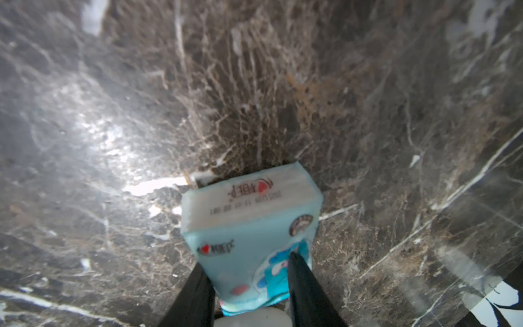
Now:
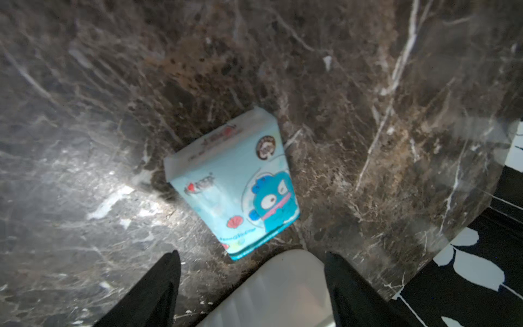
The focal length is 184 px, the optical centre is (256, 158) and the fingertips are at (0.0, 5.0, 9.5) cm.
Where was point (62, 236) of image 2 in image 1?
[84, 194]
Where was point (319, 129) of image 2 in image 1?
[370, 212]
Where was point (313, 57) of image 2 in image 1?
[407, 150]
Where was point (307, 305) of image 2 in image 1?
out of view
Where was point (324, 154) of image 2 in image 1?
[359, 234]
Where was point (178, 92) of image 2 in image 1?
[291, 119]
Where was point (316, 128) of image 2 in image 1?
[369, 210]
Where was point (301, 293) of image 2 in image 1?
out of view
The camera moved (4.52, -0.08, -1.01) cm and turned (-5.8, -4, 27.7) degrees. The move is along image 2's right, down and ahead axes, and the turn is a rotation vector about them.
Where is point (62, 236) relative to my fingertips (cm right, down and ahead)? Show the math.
Same point in image 1: (84, 194)
Lens distortion: small
Corrected for the turn = (84, 194) rotated by (5.8, 4, -27.7) degrees = (140, 240)
Parallax in x = 140 - 62 = 78 px
Pixels from centre = 140 - 256 = -116 px
Depth = (focal length * move right - pixels from centre * move ahead) / parallax = (184 * 4.52 - (-116) * (-1.01)) / 78 = (831.68 - 117.16) / 78 = 714.52 / 78 = 9.2 cm
Right of the camera ≈ -9.7 cm
Down from the camera ≈ 3.7 cm
From the fingertips = (right, down, depth) - fingertips = (-9.7, 3.7, 9.2) - (0.0, 5.0, 9.5) = (-9.7, -1.3, -0.3) cm
Between the fingers? no
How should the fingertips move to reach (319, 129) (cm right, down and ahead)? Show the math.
Same point in image 1: (370, 212)
Lens distortion: small
Corrected for the turn = (370, 212) rotated by (5.8, 4, -27.7) degrees = (395, 131)
Parallax in x = 395 - 319 = 76 px
Pixels from centre = 395 - 256 = 139 px
Depth = (focal length * move right - pixels from centre * move ahead) / parallax = (184 * 4.52 - 139 * (-1.01)) / 76 = (831.68 - (-140.39)) / 76 = 972.07 / 76 = 12.8 cm
Right of the camera = (x - centre x) * depth / focal length = (319 - 256) * 12.8 / 184 = 4.4 cm
Down from the camera = (y - centre y) * depth / focal length = (129 - 158) * 12.8 / 184 = -2.0 cm
From the fingertips = (right, down, depth) - fingertips = (4.4, -2.0, 12.8) - (0.0, 5.0, 9.5) = (4.4, -7.0, 3.3) cm
Between the fingers? no
